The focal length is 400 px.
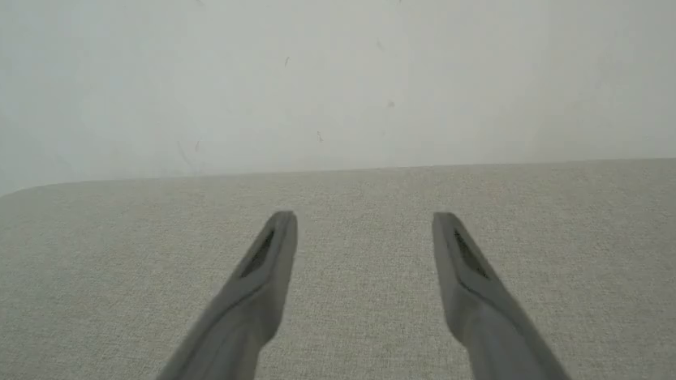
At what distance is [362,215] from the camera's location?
388 mm

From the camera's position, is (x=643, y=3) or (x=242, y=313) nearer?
(x=242, y=313)

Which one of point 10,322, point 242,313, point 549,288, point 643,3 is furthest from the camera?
point 643,3

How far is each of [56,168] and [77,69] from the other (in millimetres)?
242

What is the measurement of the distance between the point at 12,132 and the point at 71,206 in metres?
0.423

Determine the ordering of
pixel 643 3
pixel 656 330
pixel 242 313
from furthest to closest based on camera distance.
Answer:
pixel 643 3 > pixel 656 330 > pixel 242 313

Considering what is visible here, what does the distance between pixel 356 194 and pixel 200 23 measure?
38.4 centimetres

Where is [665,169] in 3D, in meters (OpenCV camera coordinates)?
(0.344, -0.021, 0.392)

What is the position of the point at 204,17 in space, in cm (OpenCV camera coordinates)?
(-19.9, -25.8, 59.8)

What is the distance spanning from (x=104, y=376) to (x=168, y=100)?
51.4cm

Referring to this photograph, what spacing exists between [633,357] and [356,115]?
0.481 meters

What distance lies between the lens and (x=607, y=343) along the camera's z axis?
0.750 ft

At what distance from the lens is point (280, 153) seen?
0.693 metres

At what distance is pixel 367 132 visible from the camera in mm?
636

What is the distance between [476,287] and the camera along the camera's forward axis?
85 millimetres

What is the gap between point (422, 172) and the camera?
45.8 cm

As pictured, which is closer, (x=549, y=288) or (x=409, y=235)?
(x=549, y=288)

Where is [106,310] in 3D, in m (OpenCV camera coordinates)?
(-0.179, 0.093, 0.323)

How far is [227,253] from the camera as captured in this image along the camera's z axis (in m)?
0.361

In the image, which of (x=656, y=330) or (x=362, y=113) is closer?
(x=656, y=330)

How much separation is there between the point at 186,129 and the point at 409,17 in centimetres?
42.4

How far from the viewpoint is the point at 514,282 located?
10.97 inches

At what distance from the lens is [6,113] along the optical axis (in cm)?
78.3
